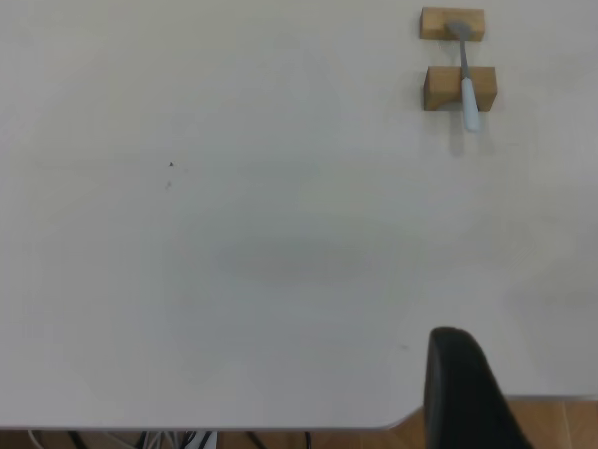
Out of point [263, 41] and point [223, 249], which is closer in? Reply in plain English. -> I'd say point [223, 249].
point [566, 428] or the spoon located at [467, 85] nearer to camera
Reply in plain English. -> The spoon located at [467, 85] is nearer the lens.
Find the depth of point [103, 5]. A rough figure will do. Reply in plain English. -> Maybe 0.65 meters.
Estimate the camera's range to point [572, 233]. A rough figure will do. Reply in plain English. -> Depth: 0.52 meters.
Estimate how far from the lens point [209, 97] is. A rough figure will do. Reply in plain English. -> Depth: 0.59 meters.
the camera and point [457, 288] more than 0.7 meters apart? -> no
